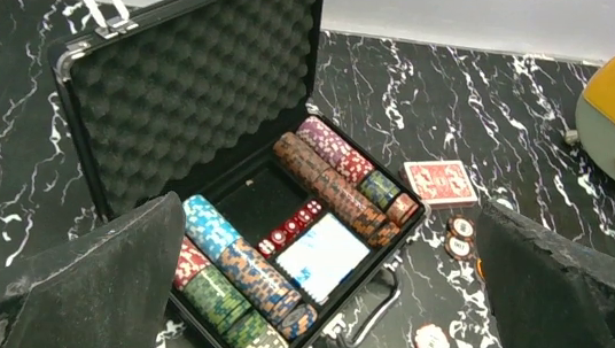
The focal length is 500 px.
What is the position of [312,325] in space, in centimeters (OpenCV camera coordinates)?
(0.6, 14.6, 49.2)

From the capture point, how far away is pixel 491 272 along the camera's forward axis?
13.3 cm

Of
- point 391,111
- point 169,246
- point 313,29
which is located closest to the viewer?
point 169,246

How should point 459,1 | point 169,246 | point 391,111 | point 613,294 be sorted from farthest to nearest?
1. point 459,1
2. point 391,111
3. point 169,246
4. point 613,294

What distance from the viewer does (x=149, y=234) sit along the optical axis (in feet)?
0.409

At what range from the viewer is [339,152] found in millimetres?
612

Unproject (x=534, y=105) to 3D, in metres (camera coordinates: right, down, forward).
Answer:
(0.391, -0.119, 0.827)

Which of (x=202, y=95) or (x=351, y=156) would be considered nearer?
(x=202, y=95)

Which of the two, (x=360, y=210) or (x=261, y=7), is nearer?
(x=261, y=7)

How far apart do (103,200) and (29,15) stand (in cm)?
38.0

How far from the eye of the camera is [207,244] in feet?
1.681

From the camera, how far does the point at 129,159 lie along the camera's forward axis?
47.5 centimetres

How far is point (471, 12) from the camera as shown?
2.750ft

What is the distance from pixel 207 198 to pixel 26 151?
0.213 metres

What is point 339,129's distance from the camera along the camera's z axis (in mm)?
647

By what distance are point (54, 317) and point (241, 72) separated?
1.523 ft

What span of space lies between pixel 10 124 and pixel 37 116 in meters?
0.029

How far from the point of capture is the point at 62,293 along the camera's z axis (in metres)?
0.087

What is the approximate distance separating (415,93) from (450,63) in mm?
116

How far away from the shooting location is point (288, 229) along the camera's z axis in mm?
556

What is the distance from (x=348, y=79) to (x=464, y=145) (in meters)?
0.202

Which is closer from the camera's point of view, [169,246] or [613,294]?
[613,294]

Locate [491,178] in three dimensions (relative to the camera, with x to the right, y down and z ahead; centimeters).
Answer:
(26.7, 0.6, 70.7)
